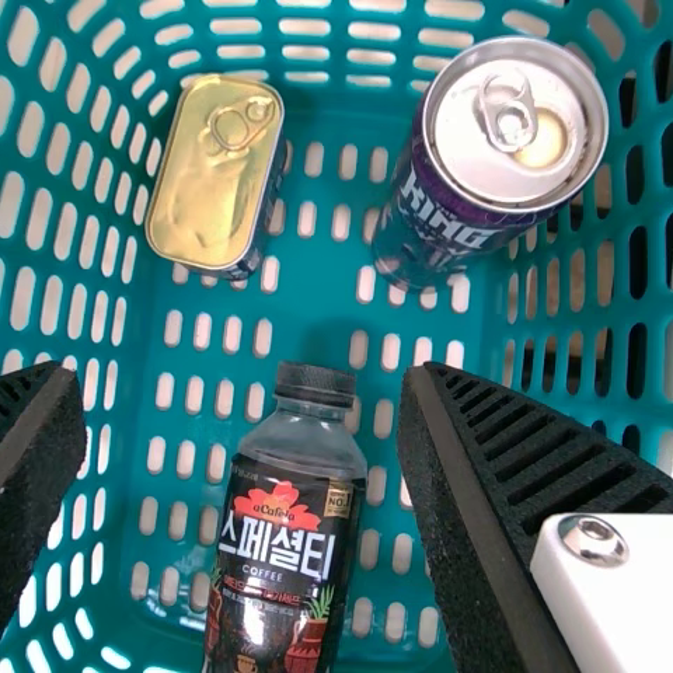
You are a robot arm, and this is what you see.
Operator: The gold-lidded tin width?
Options: 6 centimetres | 9 centimetres | 16 centimetres | 26 centimetres
Robot: 6 centimetres
Operator: What is the true length of the gold-lidded tin, not its size in pixels?
Options: 11 centimetres | 19 centimetres | 36 centimetres | 6 centimetres
Robot: 11 centimetres
Operator: Which of the two, the coffee bottle or the dark purple drink can, is further from the camera?
Options: the coffee bottle | the dark purple drink can
Robot: the coffee bottle
